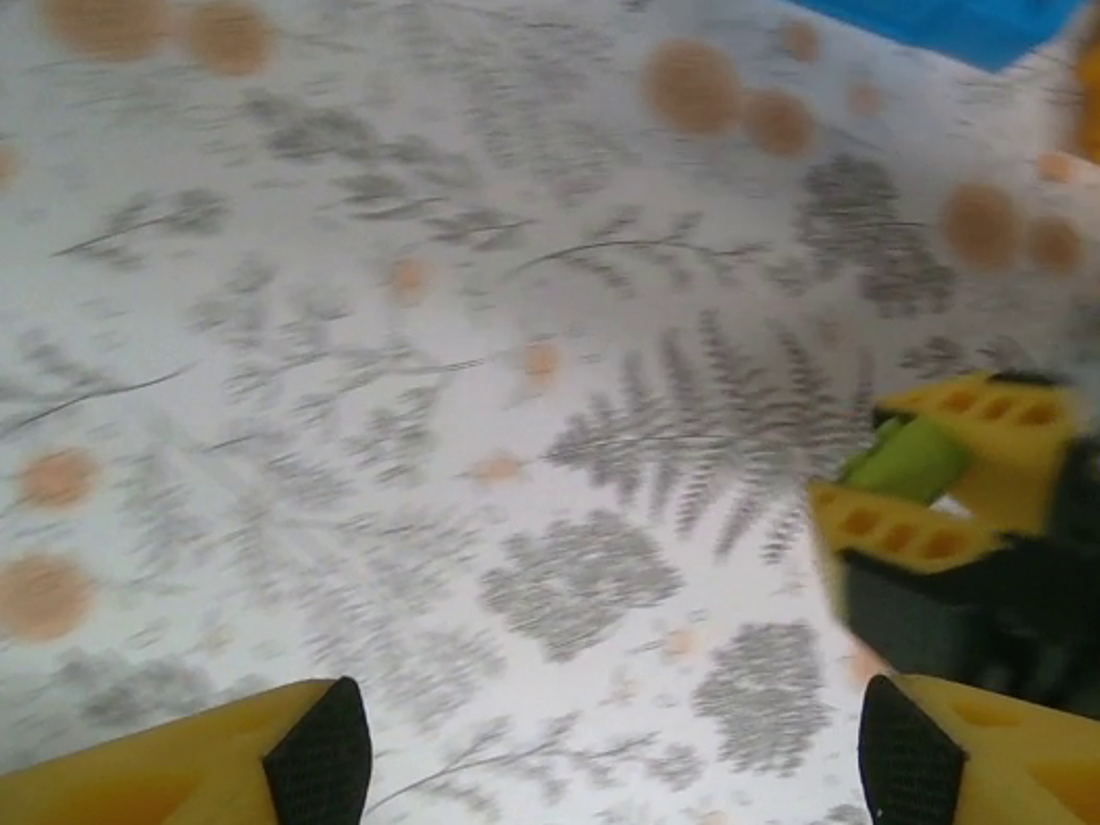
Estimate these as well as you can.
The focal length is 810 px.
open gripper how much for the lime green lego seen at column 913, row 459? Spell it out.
two centimetres
